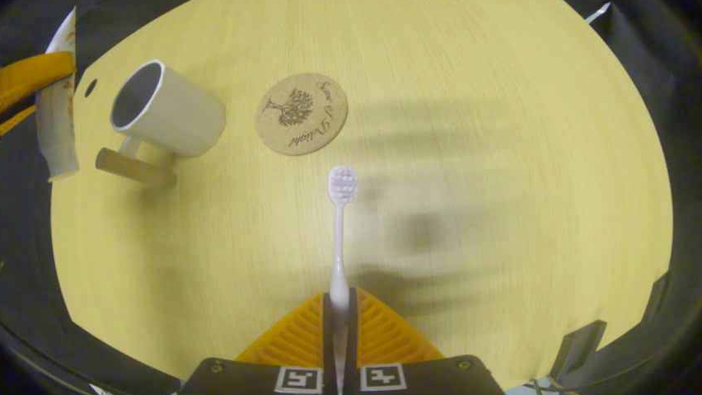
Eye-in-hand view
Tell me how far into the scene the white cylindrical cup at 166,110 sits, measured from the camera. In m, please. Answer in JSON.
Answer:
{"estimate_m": 0.18}
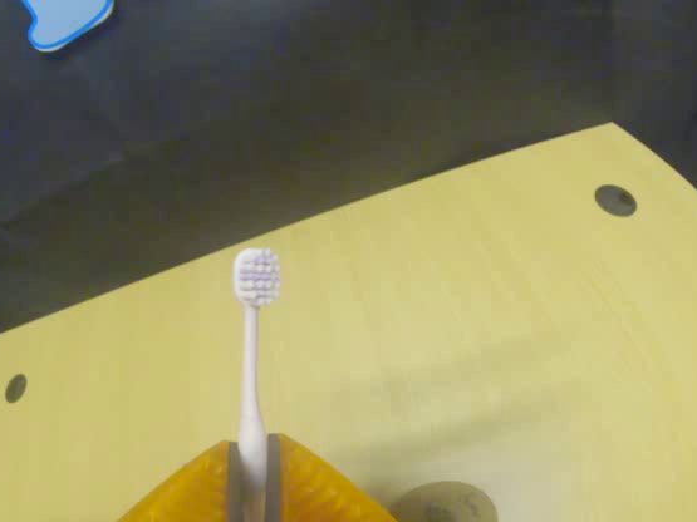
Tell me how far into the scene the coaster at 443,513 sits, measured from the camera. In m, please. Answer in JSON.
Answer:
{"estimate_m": 0.24}
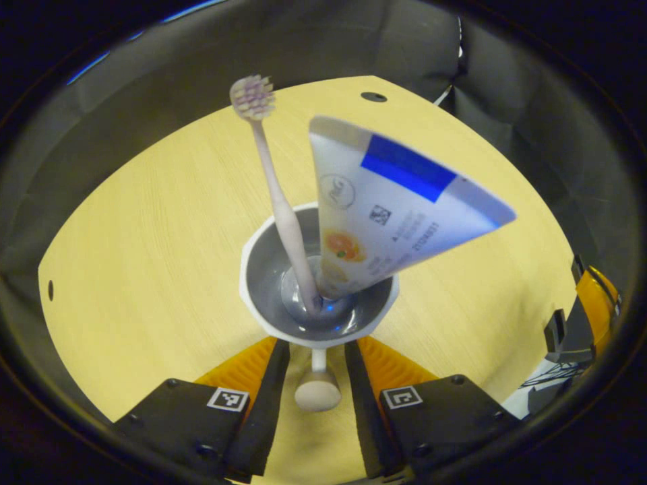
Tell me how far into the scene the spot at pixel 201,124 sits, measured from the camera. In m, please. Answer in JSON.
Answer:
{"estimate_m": 0.33}
